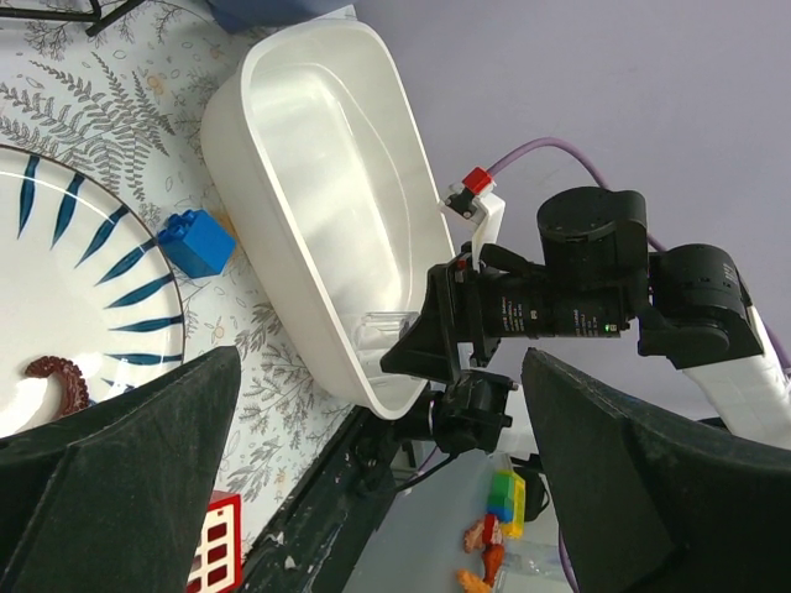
If this picture were projected onto a translucent screen, which side would the blue block seen at (193,240) be on for someone watching from behind it: right or left? right
Is the claim 'the plate seen at (89,295) is not on the right side of the photo' correct? yes
Which way should the camera turn, right or left, for the plate seen at (89,295) to leave the frame before whatever is at the centre of the current view does? right
